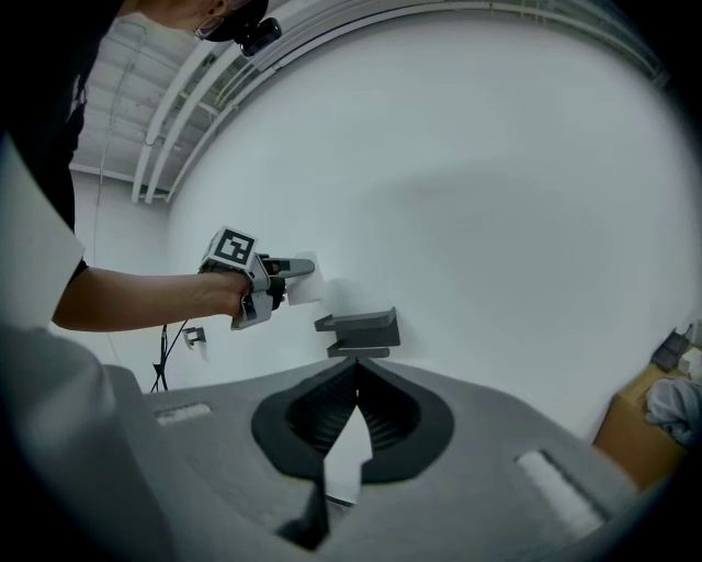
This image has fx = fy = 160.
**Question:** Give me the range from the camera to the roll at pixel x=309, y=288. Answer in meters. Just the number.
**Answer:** 0.328

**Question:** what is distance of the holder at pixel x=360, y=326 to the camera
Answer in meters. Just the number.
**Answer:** 0.315

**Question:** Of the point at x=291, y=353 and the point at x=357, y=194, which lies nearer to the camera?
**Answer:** point at x=357, y=194

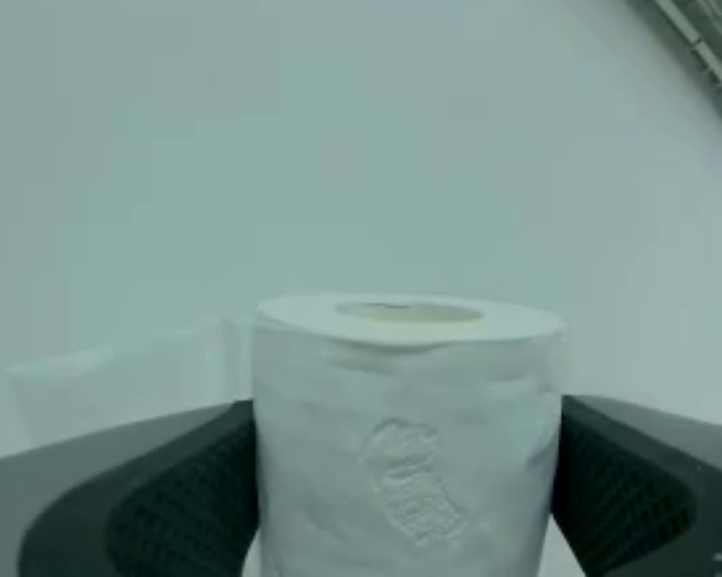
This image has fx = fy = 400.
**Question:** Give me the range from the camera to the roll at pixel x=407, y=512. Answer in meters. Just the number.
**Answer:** 0.070

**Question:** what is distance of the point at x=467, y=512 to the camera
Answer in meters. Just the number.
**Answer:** 0.071

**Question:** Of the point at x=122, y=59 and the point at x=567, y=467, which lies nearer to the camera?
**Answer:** point at x=567, y=467

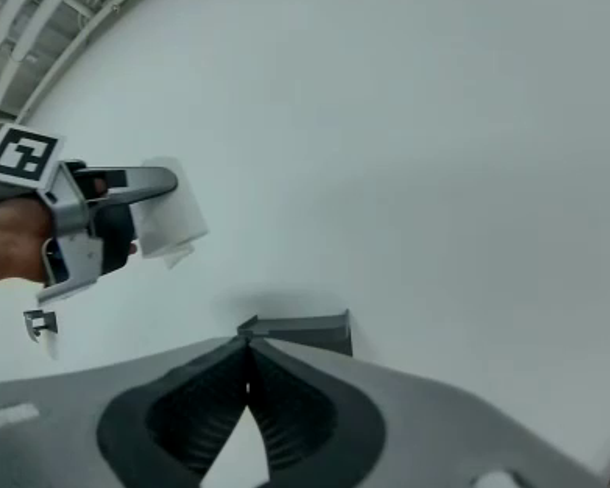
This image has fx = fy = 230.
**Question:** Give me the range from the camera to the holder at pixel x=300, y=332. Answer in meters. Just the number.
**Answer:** 0.343

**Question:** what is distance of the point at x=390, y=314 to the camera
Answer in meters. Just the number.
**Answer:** 0.397

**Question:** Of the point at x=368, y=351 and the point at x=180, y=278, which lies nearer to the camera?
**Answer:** point at x=368, y=351

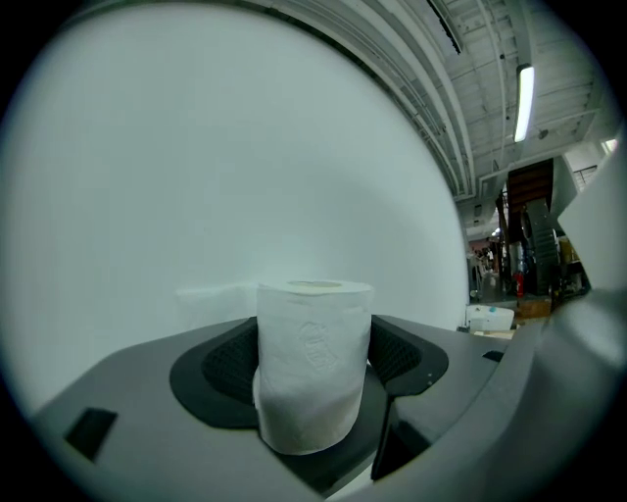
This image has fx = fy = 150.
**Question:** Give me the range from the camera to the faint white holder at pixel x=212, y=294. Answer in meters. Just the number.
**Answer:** 0.100

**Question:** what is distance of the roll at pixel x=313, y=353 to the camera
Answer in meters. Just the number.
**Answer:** 0.063

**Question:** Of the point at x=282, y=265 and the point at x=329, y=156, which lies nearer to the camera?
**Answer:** point at x=282, y=265

